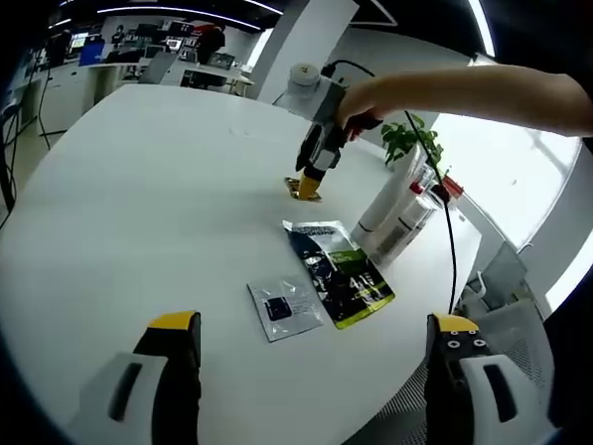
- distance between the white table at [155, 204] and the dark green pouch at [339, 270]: 251 mm.
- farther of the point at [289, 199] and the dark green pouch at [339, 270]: The point at [289, 199].
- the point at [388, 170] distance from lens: 979 mm.
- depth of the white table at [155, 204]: 220 mm.
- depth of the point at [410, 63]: 1991 mm.
